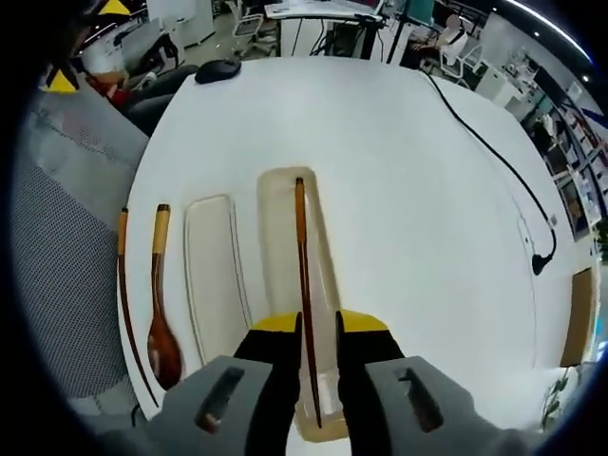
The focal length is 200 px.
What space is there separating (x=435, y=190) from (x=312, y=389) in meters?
0.244

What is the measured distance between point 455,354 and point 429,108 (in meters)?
0.394

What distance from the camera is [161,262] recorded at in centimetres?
14.9

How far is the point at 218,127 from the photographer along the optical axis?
0.738 feet

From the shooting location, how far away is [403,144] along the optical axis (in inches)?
9.24

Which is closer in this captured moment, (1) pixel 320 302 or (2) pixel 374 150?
(1) pixel 320 302

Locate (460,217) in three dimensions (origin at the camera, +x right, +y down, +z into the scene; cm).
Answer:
(18.0, -0.7, 19.9)

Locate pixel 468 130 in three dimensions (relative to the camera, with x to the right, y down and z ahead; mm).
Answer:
(315, -187, 285)

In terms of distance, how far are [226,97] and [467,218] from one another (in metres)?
0.393

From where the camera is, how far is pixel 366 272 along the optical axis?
0.166 m

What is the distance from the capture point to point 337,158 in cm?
21.3

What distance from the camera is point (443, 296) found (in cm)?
16.1

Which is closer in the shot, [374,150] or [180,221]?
[180,221]

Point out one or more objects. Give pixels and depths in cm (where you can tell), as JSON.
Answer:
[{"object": "computer mouse", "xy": [218, 70], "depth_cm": 26.7}, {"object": "spoon", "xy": [160, 304], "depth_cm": 13.3}, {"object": "black cable", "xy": [485, 142]}, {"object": "cutlery case", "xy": [329, 285], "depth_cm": 15.4}]

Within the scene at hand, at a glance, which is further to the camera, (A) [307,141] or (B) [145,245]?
(A) [307,141]

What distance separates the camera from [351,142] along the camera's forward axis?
22.6cm

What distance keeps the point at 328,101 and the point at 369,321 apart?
0.285m

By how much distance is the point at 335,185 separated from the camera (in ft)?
0.650
